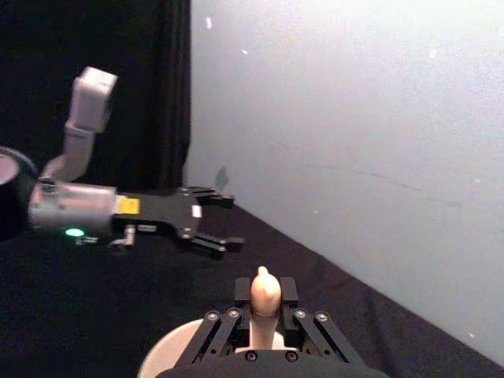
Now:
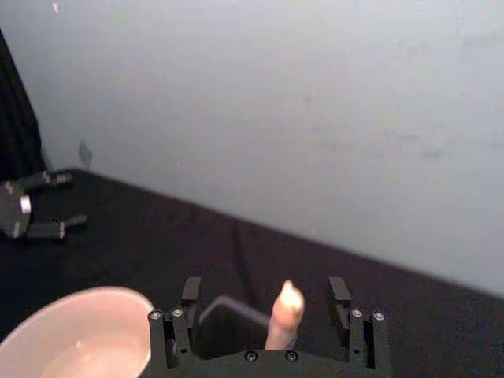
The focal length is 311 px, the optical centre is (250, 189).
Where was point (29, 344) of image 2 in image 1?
[179, 348]
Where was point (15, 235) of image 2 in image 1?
[184, 236]
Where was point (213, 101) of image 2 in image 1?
[379, 157]
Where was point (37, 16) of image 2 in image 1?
[225, 57]
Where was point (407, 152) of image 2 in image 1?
out of view
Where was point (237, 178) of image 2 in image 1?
[381, 242]
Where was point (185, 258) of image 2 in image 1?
[313, 311]
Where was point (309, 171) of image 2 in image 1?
[484, 259]
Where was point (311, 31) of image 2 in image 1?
out of view
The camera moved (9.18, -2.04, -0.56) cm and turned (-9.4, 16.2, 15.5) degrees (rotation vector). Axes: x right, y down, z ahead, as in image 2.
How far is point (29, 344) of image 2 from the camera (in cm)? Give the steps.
Match in image 1: (179, 348)
Lens distortion: small
Corrected for the turn = (179, 348) rotated by (9.4, -16.2, -15.5) degrees = (129, 324)
Shift in x = 129 - 29 = 100 px
Pixels from centre = 129 - 250 = -121 px
Depth = (focal length * move right - pixels from centre * move ahead) / shift = (311 * 9.18 - (-121) * (-0.56)) / 100 = (2854.98 - 67.76) / 100 = 2787.22 / 100 = 27.9 cm
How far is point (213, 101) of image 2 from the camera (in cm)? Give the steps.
Match in image 1: (379, 157)
Lens distortion: small
Corrected for the turn = (379, 157) rotated by (9.4, -16.2, -15.5) degrees = (269, 87)
Shift in x = 269 - 213 = 56 px
Pixels from centre = 269 - 250 = 19 px
Depth = (focal length * move right - pixels from centre * move ahead) / shift = (311 * 9.18 - 19 * (-0.56)) / 56 = (2854.98 - (-10.64)) / 56 = 2865.62 / 56 = 51.2 cm
